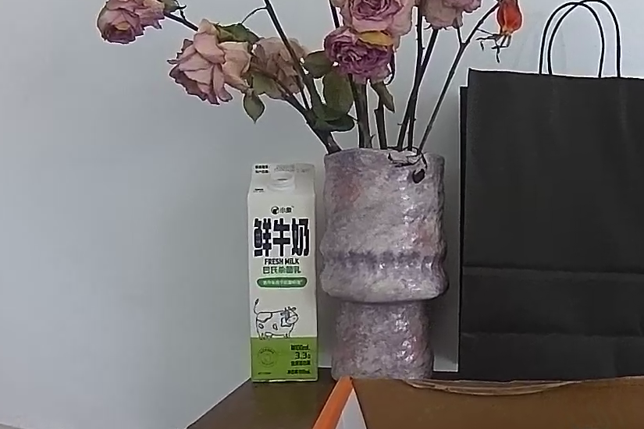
With the milk carton at (279, 198) as the reference, the black paper bag at (583, 177) lies to the right in the picture.
The horizontal direction the black paper bag at (583, 177) must move in the image to reach the cardboard box at (371, 423) is left.
toward the cardboard box at (371, 423), the camera-relative depth direction for the milk carton at (279, 198): closer
Sliding the black paper bag at (583, 177) over to the cardboard box at (371, 423) would move it in the image in this vertical direction: down.
Vertical direction of the milk carton at (279, 198) from the cardboard box at (371, 423) in the frame: up
